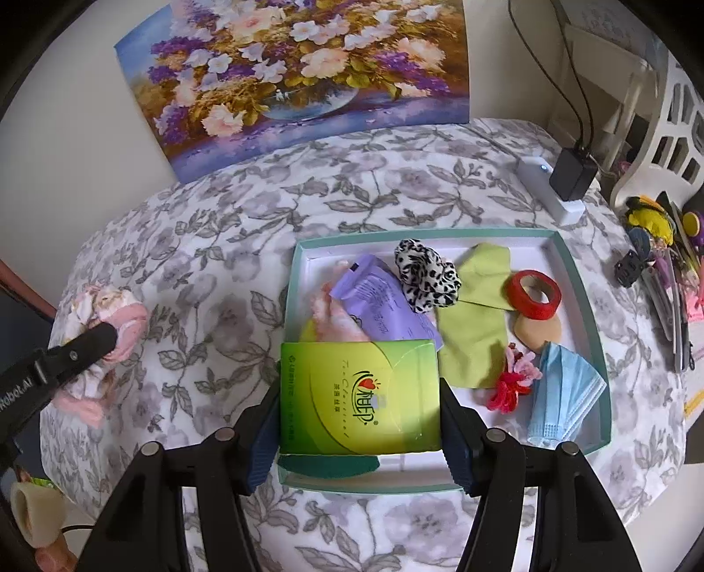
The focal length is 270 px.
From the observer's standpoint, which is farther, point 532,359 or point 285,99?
point 285,99

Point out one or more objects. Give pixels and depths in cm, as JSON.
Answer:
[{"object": "teal tray", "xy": [574, 367], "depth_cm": 17.8}, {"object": "green packet", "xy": [361, 396], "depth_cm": 9.6}]

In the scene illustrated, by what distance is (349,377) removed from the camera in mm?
99

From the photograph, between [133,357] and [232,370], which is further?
[133,357]

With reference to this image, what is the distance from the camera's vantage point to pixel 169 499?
1.95 inches

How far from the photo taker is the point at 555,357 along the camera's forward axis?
0.185 meters

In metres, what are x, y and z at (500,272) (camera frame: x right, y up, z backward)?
(0.142, 0.037, -0.240)

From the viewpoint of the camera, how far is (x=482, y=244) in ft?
0.847

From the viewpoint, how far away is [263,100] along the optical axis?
336mm

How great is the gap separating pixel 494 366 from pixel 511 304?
0.202ft

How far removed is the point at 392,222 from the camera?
301 mm

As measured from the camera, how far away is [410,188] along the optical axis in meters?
0.322

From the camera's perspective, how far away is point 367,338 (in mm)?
201

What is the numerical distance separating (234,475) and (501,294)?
0.250 meters

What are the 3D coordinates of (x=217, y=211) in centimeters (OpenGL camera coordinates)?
(-22.1, 15.6, -36.9)

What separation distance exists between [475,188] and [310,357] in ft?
1.068

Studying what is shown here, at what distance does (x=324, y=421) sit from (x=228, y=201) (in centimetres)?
40.6

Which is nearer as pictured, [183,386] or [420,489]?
[420,489]
